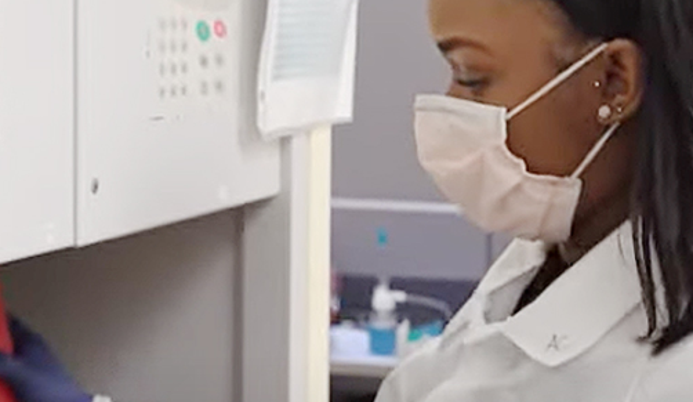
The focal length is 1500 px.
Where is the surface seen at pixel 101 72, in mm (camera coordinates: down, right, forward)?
(-87, -166, 1014)

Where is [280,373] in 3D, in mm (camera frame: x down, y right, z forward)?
(156, -59, 1359)

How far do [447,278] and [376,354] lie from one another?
24 centimetres

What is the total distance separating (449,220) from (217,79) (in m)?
1.57

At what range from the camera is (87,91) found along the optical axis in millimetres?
996

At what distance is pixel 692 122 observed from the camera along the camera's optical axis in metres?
1.08

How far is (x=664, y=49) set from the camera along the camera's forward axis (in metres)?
1.07

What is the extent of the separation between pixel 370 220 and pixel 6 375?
171 cm

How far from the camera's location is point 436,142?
1.22m

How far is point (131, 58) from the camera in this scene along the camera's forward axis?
1057mm

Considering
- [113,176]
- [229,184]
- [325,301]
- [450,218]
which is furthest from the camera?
[450,218]

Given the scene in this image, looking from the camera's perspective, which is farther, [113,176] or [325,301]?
[325,301]

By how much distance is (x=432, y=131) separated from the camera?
1221 mm

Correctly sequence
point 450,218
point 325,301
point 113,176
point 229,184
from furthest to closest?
point 450,218
point 325,301
point 229,184
point 113,176

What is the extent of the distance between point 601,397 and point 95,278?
0.56 meters

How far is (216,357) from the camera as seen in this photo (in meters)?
1.40

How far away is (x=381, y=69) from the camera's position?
2.81 m

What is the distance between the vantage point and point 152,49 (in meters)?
1.09

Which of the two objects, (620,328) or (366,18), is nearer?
(620,328)

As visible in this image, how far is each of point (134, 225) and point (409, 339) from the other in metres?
1.55

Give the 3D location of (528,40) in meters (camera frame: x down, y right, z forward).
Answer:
(-0.12, 0.14, 1.12)

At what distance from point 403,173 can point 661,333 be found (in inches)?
69.2

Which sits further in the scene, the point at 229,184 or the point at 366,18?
the point at 366,18
